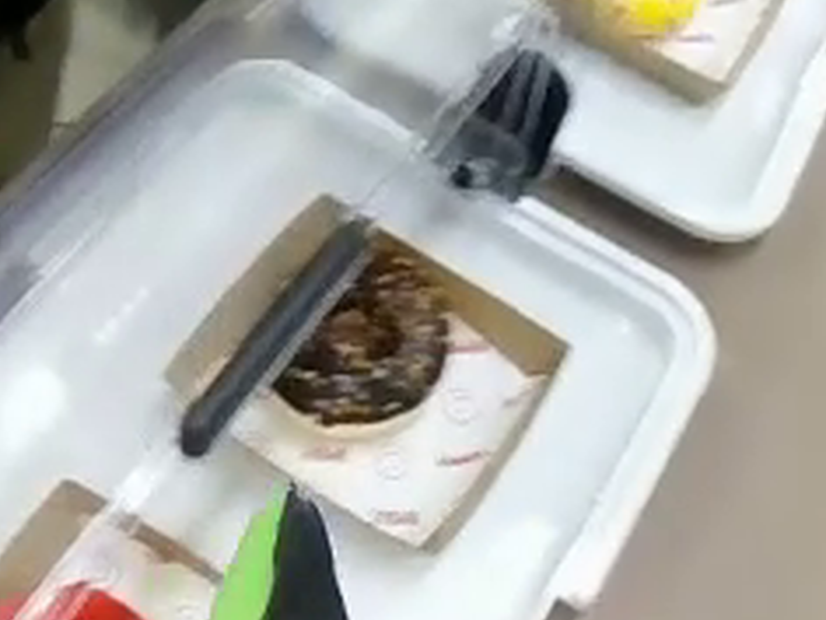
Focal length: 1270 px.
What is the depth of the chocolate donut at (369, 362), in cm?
59.4
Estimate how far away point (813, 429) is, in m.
0.638
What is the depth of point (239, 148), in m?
0.635
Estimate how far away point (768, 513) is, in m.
0.600
